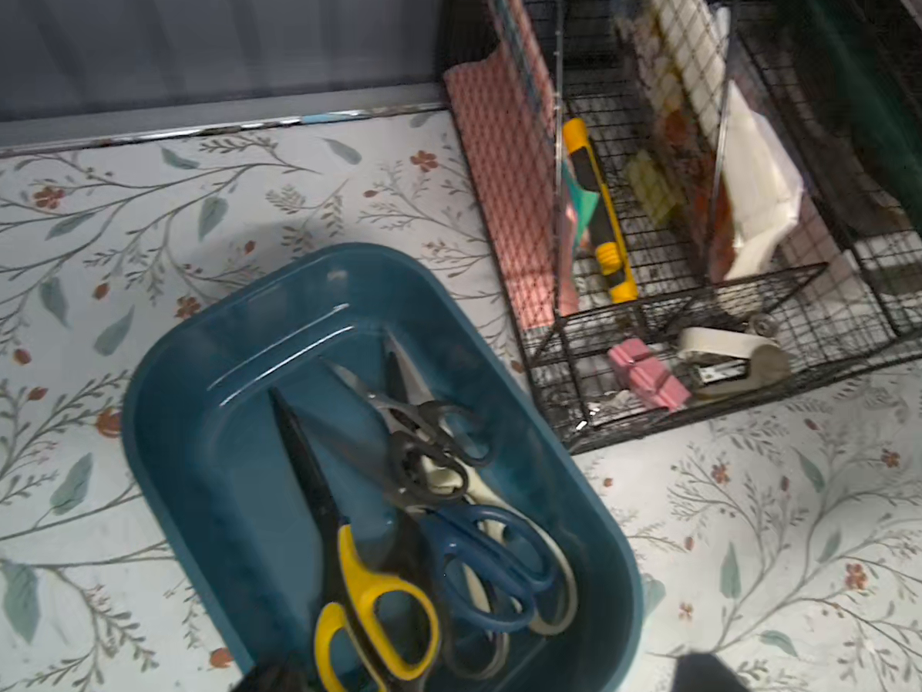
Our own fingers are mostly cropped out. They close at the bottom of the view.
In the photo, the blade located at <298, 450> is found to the left of the gripper.
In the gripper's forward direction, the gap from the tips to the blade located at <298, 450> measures 19 cm.
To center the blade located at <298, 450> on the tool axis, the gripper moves 10 cm left and 8 cm down.
